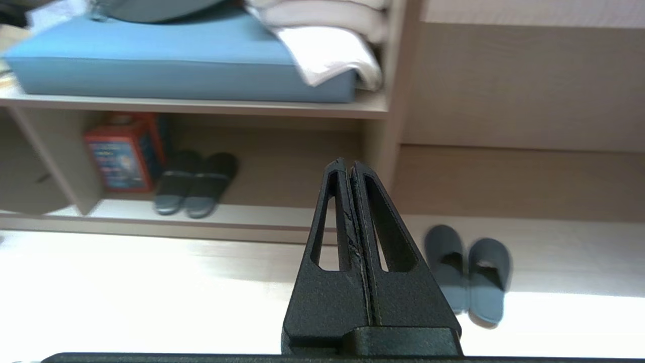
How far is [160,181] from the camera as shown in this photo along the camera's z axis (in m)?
0.967

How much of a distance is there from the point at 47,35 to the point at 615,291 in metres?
1.479

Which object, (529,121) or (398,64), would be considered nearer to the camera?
(398,64)

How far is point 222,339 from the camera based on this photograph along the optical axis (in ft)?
2.386

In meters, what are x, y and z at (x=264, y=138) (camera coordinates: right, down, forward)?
(-0.217, -0.159, 1.188)

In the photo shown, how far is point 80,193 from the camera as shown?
86.8cm

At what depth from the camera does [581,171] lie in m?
1.180

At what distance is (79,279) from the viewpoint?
83.1 cm

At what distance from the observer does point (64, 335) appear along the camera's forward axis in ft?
2.383

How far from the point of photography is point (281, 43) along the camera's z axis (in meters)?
0.676

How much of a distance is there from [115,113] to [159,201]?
0.290 metres

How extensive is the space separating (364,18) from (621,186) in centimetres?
111.1

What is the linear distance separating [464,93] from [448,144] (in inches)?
8.45

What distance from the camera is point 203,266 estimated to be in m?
0.869

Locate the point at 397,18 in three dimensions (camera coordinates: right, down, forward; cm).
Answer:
(13.5, -29.9, 59.3)

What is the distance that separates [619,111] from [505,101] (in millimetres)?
417

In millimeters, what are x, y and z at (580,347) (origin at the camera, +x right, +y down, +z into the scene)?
(577, 373, 721)

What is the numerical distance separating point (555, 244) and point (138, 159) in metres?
1.218

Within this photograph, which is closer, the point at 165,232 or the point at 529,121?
the point at 165,232

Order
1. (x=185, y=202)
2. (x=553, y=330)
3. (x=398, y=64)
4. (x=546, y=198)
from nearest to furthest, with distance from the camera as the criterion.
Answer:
(x=398, y=64) < (x=553, y=330) < (x=185, y=202) < (x=546, y=198)

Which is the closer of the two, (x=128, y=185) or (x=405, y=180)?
(x=128, y=185)

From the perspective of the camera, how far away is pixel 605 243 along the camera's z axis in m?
0.941

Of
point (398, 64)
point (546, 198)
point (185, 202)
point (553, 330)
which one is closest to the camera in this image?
point (398, 64)
